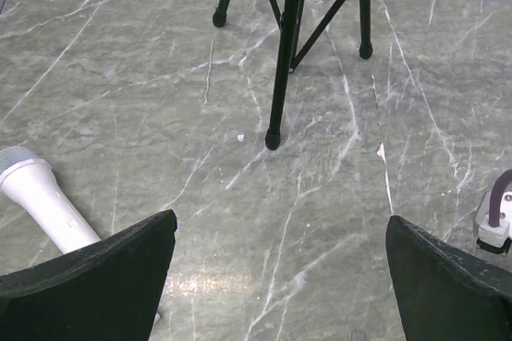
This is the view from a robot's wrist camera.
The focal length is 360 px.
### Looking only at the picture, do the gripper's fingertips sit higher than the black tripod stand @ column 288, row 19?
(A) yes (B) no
B

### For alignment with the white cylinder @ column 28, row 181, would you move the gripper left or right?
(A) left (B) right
A

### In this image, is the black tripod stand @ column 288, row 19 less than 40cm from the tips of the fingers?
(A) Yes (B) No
A

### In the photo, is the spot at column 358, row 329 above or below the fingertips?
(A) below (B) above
A

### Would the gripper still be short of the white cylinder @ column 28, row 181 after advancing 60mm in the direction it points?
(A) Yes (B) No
A

